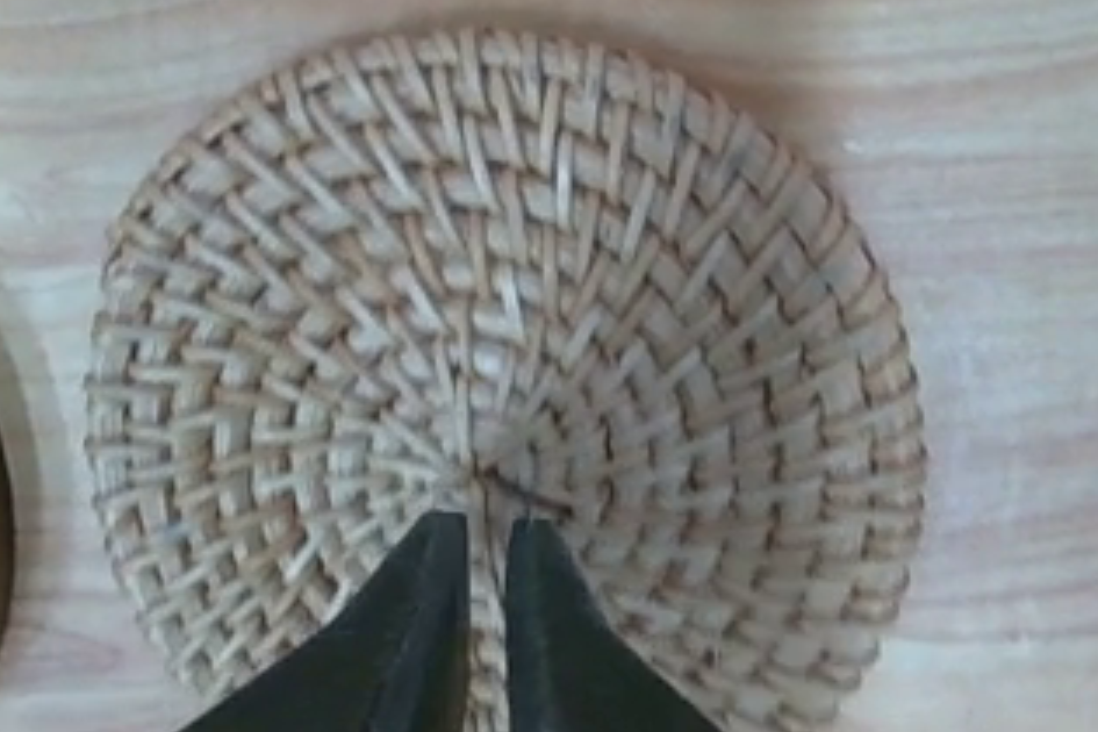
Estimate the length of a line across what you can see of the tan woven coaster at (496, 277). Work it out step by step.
Real span ≈ 9.8 cm
Edge pixels: (104, 515), (898, 316)
Span in pixels = sqrt((898 - 104)^2 + (515 - 316)^2) = 819 px
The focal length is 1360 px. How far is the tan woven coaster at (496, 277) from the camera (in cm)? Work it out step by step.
Depth = focal length * real span / span in pixels = 1360 * 9.8 / 819 = 16.3 cm
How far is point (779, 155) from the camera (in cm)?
14.2
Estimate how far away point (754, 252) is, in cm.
14.5
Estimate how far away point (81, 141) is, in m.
0.16
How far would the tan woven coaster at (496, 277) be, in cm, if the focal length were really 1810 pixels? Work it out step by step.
Depth = focal length * real span / span in pixels = 1810 * 9.8 / 819 = 21.7 cm
